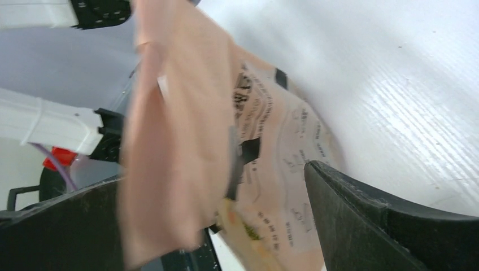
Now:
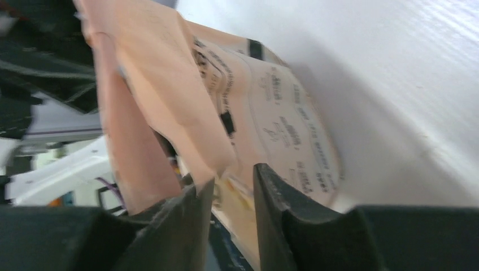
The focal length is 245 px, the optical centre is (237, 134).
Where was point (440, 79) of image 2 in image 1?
[457, 142]
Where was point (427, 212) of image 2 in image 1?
on the gripper
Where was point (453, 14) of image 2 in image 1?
[473, 93]
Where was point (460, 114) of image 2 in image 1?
[473, 175]
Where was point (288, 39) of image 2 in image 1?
[313, 77]
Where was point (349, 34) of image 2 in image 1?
[376, 87]
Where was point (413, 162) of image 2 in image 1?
hidden
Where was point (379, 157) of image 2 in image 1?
hidden
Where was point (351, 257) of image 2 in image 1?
on the gripper
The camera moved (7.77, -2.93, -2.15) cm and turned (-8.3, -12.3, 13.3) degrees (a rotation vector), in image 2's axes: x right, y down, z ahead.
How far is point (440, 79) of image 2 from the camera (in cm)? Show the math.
In image 1: (457, 142)
Lens distortion: small
With the camera's turn undone = (457, 142) rotated by (8.3, 12.3, -13.3) degrees = (574, 30)
Shift in x = 574 - 440 = 134 px
Pixels from centre = 574 - 237 = 337 px
Depth = (focal length * move right - pixels from centre * move ahead) / shift = (245 * 7.77 - 337 * (-2.15)) / 134 = (1903.65 - (-724.55)) / 134 = 2628.2 / 134 = 19.6 cm
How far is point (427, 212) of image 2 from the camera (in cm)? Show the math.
In image 1: it moves with the camera, so can't triangulate
Depth by eye ≈ 3.4 cm
